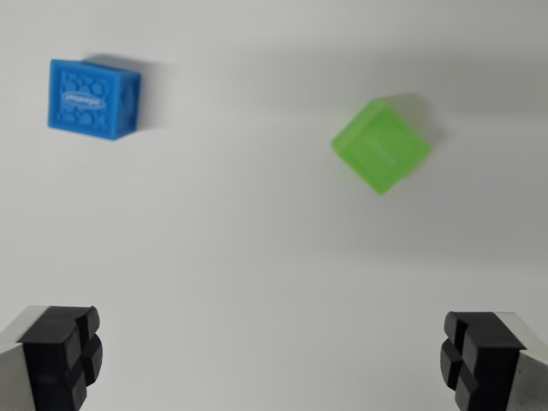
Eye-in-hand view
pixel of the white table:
(258, 257)
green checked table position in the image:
No green checked table in view.
